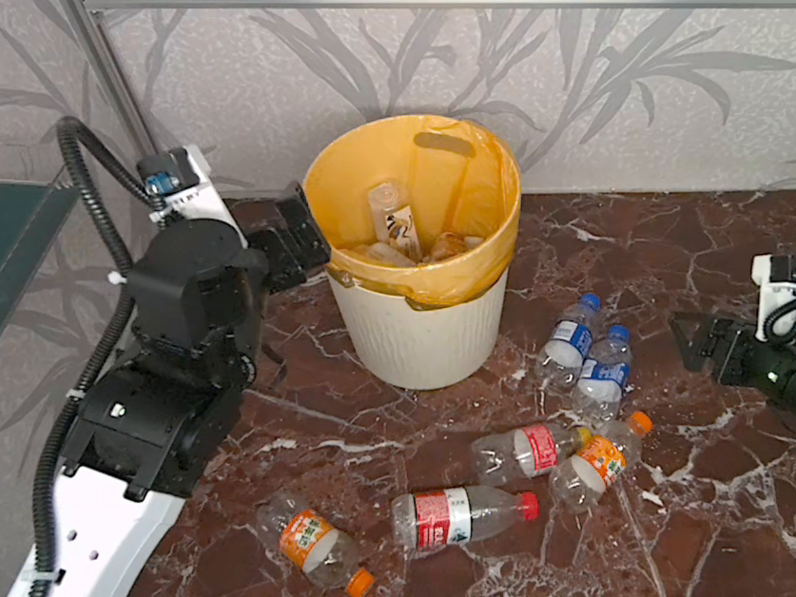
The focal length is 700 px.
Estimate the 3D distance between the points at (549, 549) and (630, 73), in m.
0.70
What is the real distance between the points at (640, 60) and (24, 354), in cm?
94.8
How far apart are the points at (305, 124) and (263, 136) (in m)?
0.08
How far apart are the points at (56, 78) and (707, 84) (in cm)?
94.9
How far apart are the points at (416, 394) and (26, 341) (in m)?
0.50
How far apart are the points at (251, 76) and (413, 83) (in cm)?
25.0
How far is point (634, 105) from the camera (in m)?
1.14
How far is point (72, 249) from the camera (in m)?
0.99
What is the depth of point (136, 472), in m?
0.42
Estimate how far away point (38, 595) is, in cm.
39.3
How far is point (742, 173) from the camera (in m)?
1.25
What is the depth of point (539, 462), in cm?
87.6
